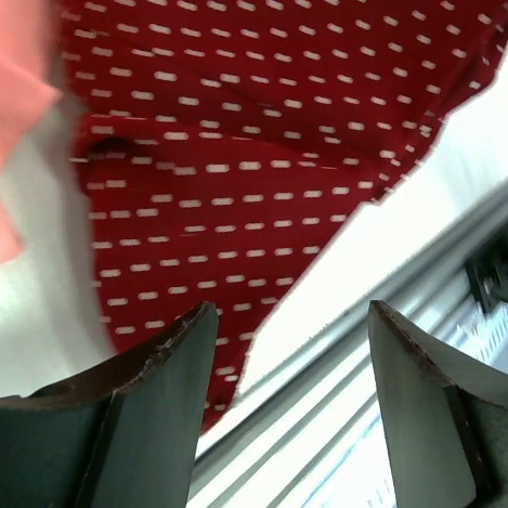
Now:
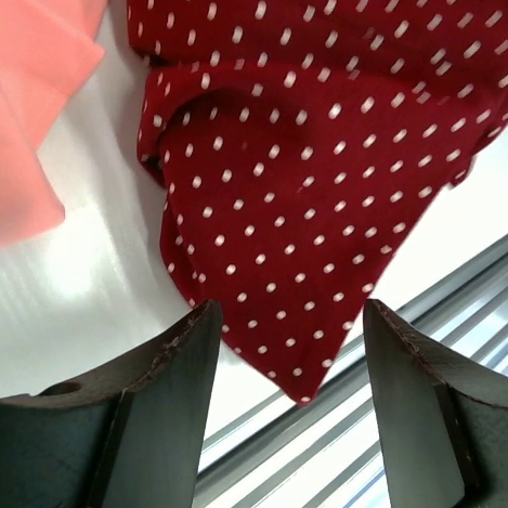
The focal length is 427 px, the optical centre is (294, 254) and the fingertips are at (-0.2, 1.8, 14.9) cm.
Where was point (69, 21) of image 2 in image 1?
[26, 68]
